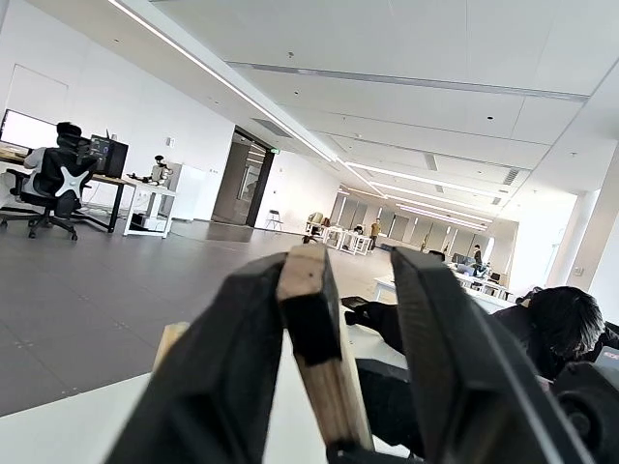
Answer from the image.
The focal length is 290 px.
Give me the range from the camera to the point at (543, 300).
Its depth is about 966 millimeters.
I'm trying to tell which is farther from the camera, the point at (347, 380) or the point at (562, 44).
The point at (562, 44) is deeper.
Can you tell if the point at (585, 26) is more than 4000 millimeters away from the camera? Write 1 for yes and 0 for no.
0
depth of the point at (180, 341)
Its depth is about 59 millimeters.
